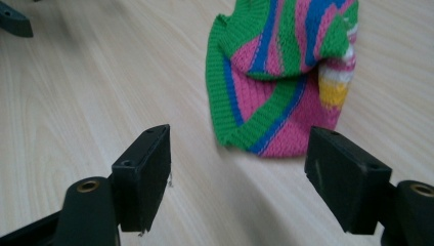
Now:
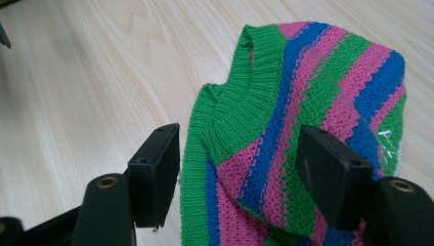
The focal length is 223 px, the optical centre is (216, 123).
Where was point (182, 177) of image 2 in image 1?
[206, 71]
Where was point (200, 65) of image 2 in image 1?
[212, 10]
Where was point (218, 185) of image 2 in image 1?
[233, 71]
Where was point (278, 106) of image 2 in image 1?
[270, 13]
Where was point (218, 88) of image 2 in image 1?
[227, 17]
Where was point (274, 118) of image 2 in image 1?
[269, 20]
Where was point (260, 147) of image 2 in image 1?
[260, 40]
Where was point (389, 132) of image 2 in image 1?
[347, 21]
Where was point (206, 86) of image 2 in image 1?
[218, 15]
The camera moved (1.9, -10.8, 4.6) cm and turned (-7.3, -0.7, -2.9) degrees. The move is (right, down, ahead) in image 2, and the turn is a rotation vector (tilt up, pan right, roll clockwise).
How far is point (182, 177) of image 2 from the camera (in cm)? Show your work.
Same point in image 1: (206, 71)
Lens distortion: small
Corrected for the turn = (206, 71) rotated by (7.3, 0.7, 2.9) degrees = (212, 40)
Parallax in y = 40 - 177 = -137 px
Pixels from centre = 40 - 123 = -83 px
Depth = (focal length * move down - pixels from centre * move ahead) / parallax = (223 * (-10.8) - (-83) * 4.6) / (-137) = (-2408.4 - (-381.8)) / (-137) = -2026.6 / (-137) = 14.8 cm
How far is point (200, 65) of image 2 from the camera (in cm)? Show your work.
Same point in image 1: (212, 10)
Lens distortion: small
Corrected for the turn = (212, 10) rotated by (7.3, 0.7, 2.9) degrees = (221, -28)
Parallax in y = -28 - 65 = -93 px
Pixels from centre = -28 - 123 = -151 px
Depth = (focal length * move down - pixels from centre * move ahead) / parallax = (223 * (-10.8) - (-151) * 4.6) / (-93) = (-2408.4 - (-694.6)) / (-93) = -1713.8 / (-93) = 18.4 cm
